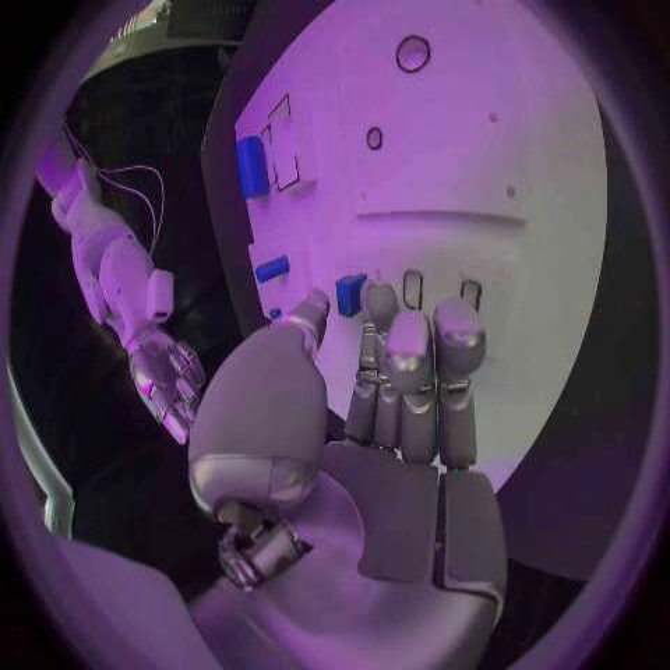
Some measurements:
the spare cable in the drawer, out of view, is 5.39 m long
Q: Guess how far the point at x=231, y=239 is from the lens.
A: approx. 32.3 centimetres
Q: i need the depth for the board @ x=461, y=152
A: approx. 7.0 centimetres
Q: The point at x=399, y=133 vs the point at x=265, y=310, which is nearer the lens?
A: the point at x=399, y=133
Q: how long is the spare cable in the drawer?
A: 5.39 m
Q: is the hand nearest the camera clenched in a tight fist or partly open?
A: partly open
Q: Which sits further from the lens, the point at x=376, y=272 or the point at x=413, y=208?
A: the point at x=376, y=272
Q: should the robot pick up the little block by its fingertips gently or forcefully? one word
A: gently
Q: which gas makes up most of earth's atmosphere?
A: nitrogen
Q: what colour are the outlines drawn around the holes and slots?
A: black
